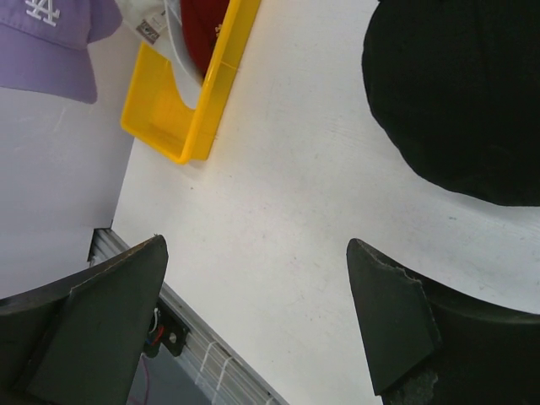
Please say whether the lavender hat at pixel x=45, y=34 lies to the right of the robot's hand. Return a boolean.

False

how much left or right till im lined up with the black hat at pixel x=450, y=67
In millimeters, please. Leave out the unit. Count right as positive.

+92

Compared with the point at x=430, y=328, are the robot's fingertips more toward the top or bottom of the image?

Top

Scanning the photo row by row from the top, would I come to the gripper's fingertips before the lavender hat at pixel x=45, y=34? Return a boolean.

False

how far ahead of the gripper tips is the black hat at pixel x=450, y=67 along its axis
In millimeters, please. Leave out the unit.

69

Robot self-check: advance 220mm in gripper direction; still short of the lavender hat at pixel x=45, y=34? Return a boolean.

True

